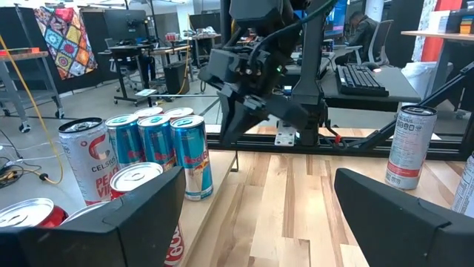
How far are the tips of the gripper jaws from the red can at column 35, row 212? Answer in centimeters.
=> 22.5 cm
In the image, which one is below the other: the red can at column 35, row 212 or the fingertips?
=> the red can at column 35, row 212
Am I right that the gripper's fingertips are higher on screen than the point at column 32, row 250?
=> yes
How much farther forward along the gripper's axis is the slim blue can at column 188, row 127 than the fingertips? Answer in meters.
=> 0.244 m
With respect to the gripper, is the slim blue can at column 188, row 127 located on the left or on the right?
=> left
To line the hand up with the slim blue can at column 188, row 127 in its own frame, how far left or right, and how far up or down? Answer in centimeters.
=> left 8.7 cm / down 5.5 cm
